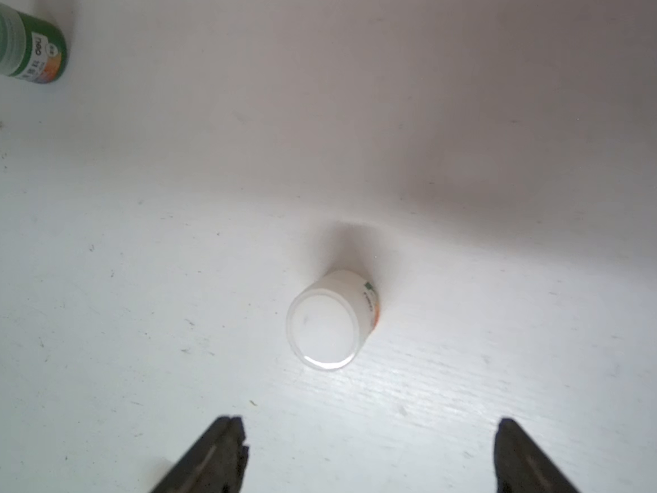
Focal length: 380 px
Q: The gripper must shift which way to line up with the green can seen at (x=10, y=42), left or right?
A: left
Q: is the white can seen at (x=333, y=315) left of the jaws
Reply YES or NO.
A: YES
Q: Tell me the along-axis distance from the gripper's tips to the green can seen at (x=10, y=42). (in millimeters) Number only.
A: 147
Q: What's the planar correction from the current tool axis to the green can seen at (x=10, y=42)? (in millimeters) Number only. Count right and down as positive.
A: (-180, -78)
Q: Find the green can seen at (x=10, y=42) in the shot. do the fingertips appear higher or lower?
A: lower
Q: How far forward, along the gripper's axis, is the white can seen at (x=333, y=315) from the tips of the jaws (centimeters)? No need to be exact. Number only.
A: 6
